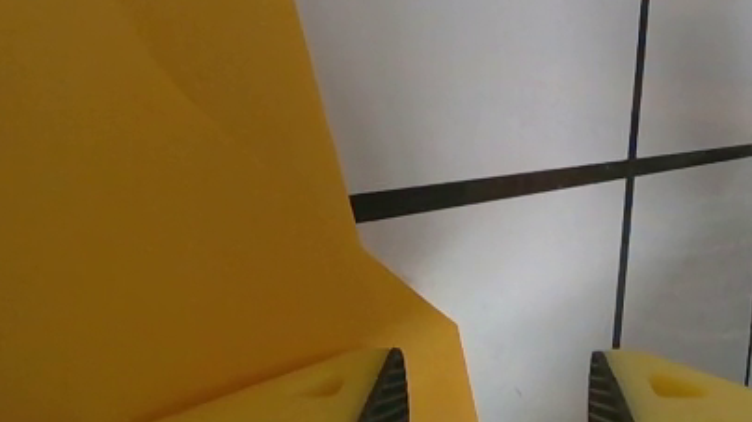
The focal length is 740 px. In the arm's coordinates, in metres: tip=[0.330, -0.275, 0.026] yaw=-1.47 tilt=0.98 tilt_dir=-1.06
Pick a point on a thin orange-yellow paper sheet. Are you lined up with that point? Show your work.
Thin orange-yellow paper sheet: pixel (127, 240)
Spot straight below the gripper: (416, 353)
Offset right in the image ≈ -0.039 m
Offset up in the image ≈ 0.025 m
Image right, in the arm's axes = (cos(yaw), sin(yaw)) = (cos(-1.47), sin(-1.47)) = (0.101, -0.995)
Image up, in the arm's axes = (-sin(yaw), cos(yaw)) = (0.995, 0.101)
Move = offset right × image right + offset up × image up = -0.039 × (0.101, -0.995) + 0.025 × (0.995, 0.101) = (0.021, 0.041) m
Goal = tip + move = (0.330, -0.275) + (0.021, 0.041) = (0.351, -0.234) m
Distance to move = √(0.021² + 0.041²) = 0.046 m
Lined up (within 0.02 m)? 0.046 ≥ 0.02, so no
